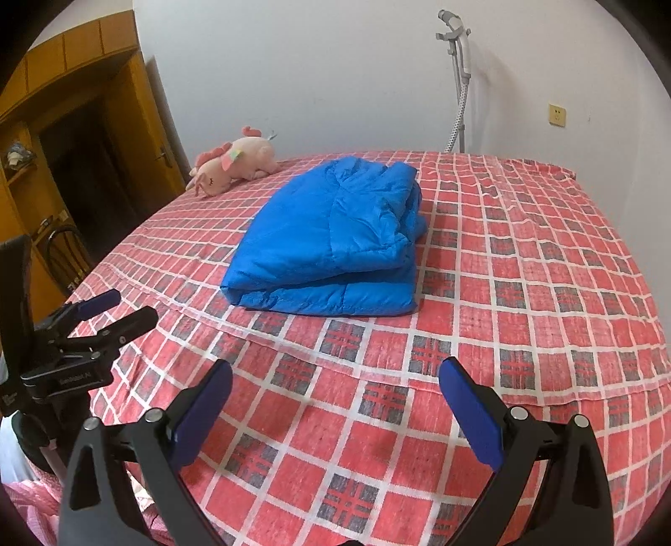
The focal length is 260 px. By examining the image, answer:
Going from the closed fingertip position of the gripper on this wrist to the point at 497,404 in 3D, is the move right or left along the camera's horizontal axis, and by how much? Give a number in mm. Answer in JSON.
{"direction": "right", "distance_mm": 58}

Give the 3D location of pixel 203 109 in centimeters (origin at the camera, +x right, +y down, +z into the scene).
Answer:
(-86.7, -116.0, 123.4)

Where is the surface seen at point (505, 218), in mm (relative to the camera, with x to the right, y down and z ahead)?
(302, -120, 374)

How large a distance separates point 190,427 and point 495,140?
1278mm

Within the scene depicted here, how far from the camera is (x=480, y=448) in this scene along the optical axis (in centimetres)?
6.8

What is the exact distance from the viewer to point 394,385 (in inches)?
8.70

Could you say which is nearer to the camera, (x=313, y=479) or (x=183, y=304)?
(x=313, y=479)

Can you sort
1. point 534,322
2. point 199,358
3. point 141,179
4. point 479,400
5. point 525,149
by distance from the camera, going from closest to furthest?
point 479,400
point 534,322
point 199,358
point 525,149
point 141,179

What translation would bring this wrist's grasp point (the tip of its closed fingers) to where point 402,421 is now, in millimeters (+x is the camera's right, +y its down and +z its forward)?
(57, 80, 65)

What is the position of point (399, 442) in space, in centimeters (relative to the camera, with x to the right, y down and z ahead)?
(5.4, 13.0, 18.2)

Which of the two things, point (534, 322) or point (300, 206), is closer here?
point (534, 322)

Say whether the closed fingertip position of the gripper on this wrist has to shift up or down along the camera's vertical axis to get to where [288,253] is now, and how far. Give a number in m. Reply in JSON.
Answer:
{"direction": "up", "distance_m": 0.069}

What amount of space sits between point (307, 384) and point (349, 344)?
2.40 inches

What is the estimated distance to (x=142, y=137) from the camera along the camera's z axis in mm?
1347

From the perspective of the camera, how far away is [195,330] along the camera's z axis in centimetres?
31.1

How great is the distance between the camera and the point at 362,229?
0.242 metres

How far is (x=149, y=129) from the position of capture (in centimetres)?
128.4

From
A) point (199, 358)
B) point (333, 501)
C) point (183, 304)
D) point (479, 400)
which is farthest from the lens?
point (183, 304)

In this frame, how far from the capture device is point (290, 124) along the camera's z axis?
1.154 m

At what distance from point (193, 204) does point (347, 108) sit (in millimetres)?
814

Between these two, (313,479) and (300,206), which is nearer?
(313,479)

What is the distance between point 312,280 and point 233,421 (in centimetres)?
16.8

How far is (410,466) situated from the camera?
164 millimetres

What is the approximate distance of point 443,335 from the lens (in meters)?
0.248

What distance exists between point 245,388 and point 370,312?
0.156 meters

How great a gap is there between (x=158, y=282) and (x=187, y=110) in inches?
64.20

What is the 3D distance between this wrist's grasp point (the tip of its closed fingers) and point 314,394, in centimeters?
12.1
